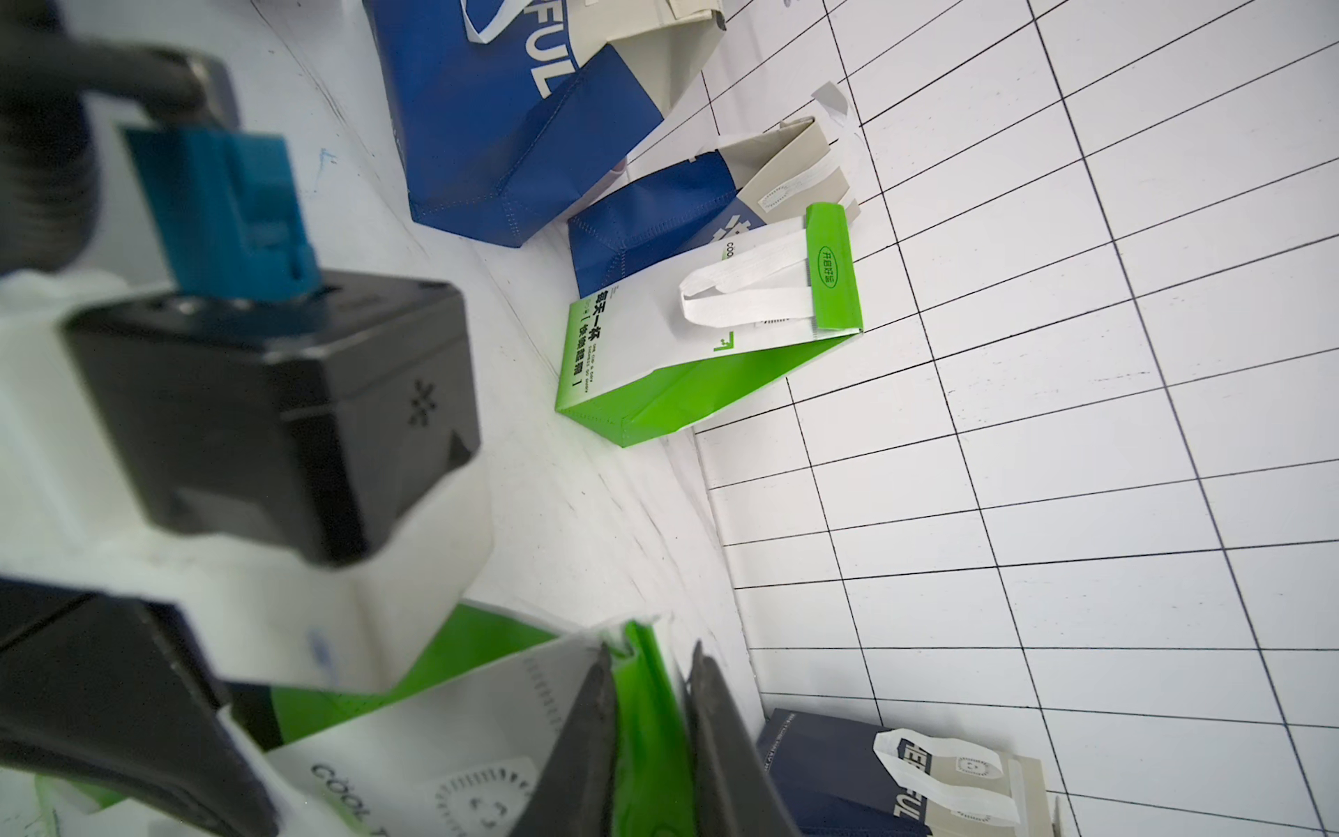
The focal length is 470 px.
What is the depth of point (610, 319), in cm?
43.9
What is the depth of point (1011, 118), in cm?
46.9
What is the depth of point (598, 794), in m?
0.064
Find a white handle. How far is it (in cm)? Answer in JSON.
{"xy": [736, 306], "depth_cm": 34.9}
